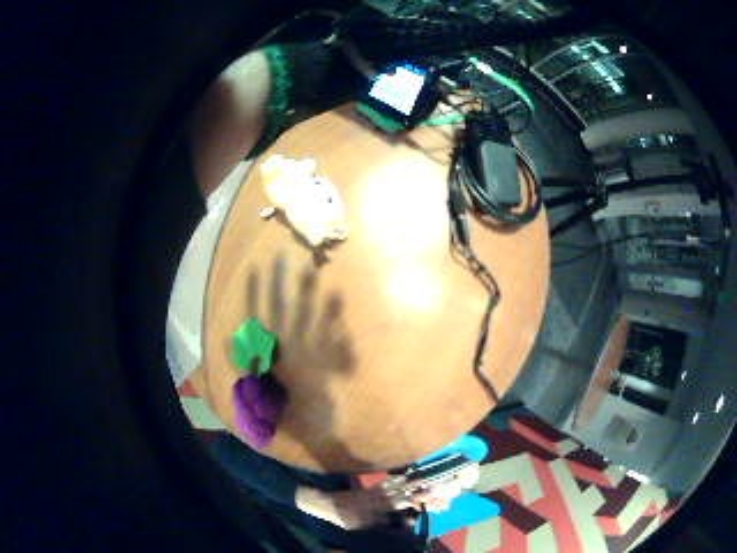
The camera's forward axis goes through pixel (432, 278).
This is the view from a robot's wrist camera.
Say the depth of point (392,441). [inches] Round it. Just the number.
=> 9
Quick one: point (422,323) nearer the lens than point (355,197)?
=> Nope
If I'm looking through this camera, how far away is point (390,146)? [inches] Round it. Just the number.
=> 8
What is the distance between the camera and point (526,180)? [inches] Round it. Just the number.
=> 11
Which of these two is further from the camera: point (429,429), point (353,402)?
=> point (429,429)
Judging from the image, how far is point (526,180) from point (355,197)? [inches] Round it. Just the number.
=> 11
